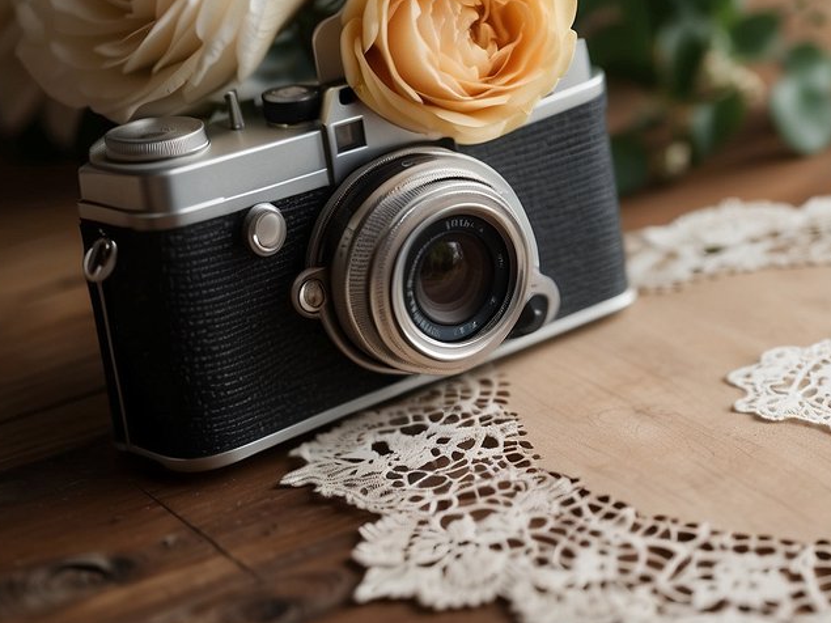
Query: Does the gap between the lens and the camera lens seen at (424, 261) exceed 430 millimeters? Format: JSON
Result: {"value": true}
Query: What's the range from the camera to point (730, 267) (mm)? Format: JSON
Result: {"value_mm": 681}
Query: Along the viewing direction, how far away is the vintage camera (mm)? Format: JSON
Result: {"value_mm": 576}
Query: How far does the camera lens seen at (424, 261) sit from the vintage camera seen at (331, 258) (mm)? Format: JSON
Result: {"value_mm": 25}
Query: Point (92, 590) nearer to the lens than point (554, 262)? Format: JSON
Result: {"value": true}
